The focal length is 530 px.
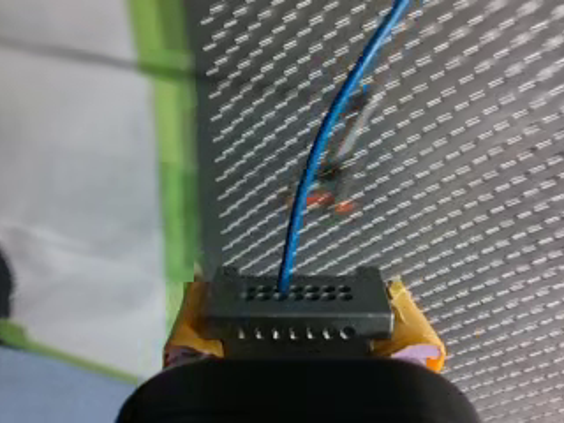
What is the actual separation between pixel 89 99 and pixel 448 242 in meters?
0.353

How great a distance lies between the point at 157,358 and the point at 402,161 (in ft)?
1.416

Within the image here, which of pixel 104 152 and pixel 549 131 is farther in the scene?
pixel 104 152

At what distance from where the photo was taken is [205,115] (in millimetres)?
467

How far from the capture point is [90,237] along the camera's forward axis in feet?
2.012

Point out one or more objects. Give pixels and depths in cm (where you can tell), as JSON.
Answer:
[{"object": "blue cable", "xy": [321, 140]}, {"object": "black connector", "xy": [300, 298], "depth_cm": 12.0}]

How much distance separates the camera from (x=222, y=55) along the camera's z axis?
43.3 cm

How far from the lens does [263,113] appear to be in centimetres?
44.7

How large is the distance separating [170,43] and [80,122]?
14.3 centimetres

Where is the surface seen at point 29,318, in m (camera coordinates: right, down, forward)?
(-0.355, 0.150, 0.749)

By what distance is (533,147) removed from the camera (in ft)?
1.268

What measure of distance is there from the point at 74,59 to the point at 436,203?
343 mm

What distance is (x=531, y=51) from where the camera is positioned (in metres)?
0.356

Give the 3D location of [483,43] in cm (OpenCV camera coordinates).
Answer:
(13.7, -11.4, 36.3)

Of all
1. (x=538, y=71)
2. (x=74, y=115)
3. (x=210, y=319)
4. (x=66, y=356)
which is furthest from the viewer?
(x=66, y=356)

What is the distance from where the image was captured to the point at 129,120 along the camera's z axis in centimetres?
50.2

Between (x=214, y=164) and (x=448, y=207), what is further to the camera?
(x=214, y=164)

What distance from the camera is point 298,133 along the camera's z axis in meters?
0.446
